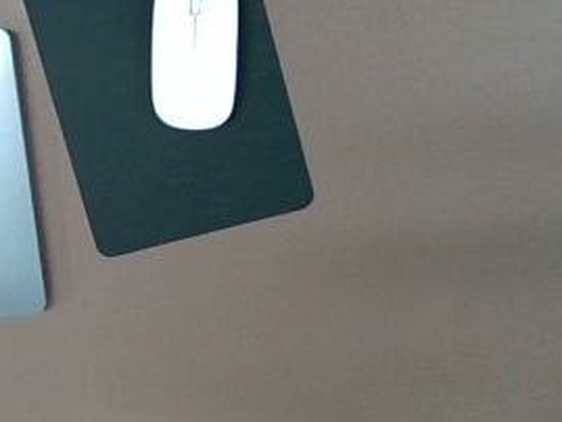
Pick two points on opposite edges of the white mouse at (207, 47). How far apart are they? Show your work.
True size ≈ 5.7 cm
Endpoints: (153, 47), (237, 47)
Size in the image = 237 - 153 = 84 px
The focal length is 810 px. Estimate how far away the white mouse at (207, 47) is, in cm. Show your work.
Depth = focal length · true size / size in the image = 810 · 5.7 / 84 = 55.0 cm
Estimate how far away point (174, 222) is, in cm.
59.4
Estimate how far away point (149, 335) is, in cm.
60.9
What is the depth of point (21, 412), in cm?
62.7
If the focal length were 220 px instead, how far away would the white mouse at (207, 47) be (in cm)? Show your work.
Depth = focal length · true size / size in the image = 220 · 5.7 / 84 = 14.9 cm
